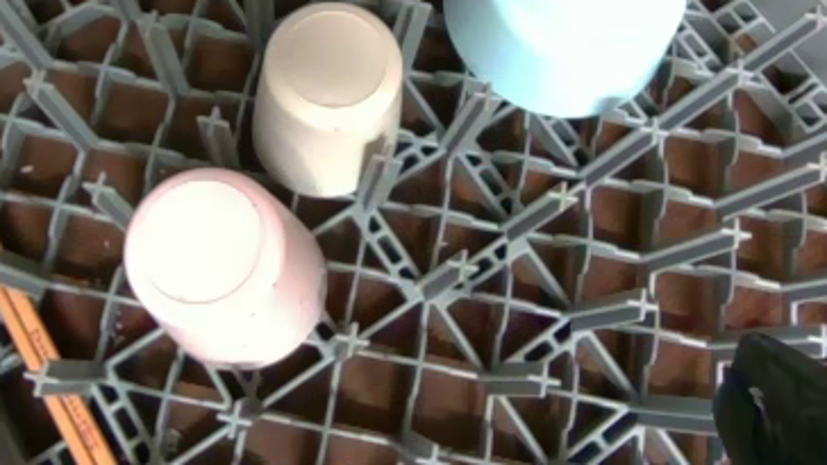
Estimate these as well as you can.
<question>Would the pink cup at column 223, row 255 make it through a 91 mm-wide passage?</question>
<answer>Yep.</answer>
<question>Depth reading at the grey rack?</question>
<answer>Estimated at 391 mm.</answer>
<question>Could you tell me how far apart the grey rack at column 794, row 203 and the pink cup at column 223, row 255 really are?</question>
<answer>Just about 313 mm.</answer>
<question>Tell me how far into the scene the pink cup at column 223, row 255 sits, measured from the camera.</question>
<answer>Depth: 253 mm.</answer>
